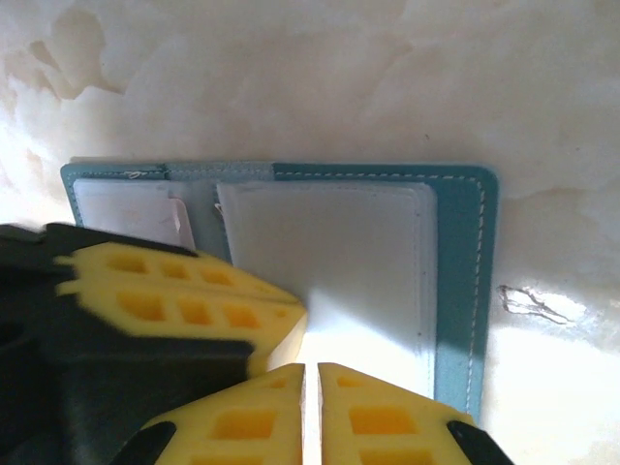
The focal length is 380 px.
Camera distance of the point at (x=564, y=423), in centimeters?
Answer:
10.3
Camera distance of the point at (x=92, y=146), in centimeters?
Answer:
14.3
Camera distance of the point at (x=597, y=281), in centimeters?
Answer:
8.6
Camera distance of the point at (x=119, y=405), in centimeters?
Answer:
6.5
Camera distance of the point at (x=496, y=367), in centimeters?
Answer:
10.5
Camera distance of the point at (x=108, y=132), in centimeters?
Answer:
13.7
